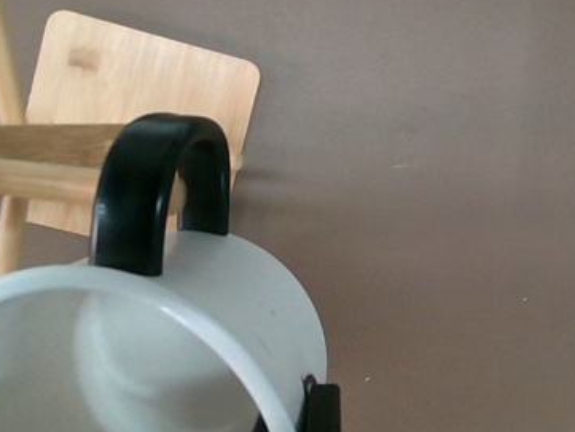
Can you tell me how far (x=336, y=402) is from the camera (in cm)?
15.2

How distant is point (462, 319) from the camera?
1.651ft

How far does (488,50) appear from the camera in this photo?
47.2cm

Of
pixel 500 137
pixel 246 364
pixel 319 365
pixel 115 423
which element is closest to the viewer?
pixel 246 364

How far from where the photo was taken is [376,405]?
1.683 feet

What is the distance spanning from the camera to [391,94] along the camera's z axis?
1.566 feet

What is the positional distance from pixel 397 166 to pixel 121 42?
0.229 metres

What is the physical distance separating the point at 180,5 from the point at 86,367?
336 mm

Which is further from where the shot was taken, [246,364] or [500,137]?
[500,137]

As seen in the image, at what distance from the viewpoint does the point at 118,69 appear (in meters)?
0.466

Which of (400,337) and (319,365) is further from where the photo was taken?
(400,337)

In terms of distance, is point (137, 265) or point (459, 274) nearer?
point (137, 265)

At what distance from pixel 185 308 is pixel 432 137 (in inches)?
15.16

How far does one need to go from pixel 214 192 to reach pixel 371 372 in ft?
1.195

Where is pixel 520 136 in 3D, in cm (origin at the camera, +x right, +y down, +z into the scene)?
(18.8, -6.4, 48.2)

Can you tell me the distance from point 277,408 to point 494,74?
410 millimetres

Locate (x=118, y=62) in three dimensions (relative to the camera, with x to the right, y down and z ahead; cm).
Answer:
(-12.5, -11.4, 46.6)

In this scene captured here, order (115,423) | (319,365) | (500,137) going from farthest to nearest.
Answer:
(500,137)
(115,423)
(319,365)

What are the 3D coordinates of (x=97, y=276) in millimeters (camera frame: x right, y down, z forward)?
(-39, 12, 133)

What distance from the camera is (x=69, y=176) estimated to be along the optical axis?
16.6cm

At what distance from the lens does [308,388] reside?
0.160 metres

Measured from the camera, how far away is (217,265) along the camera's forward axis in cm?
16.0

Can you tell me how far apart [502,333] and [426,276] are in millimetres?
83
